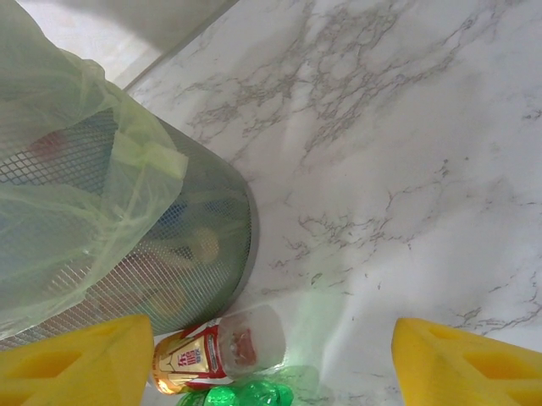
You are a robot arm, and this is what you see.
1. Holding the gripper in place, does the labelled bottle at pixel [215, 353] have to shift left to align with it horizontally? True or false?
false
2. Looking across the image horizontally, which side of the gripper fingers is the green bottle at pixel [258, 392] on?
left
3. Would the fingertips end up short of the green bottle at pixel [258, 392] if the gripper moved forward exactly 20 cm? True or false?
false
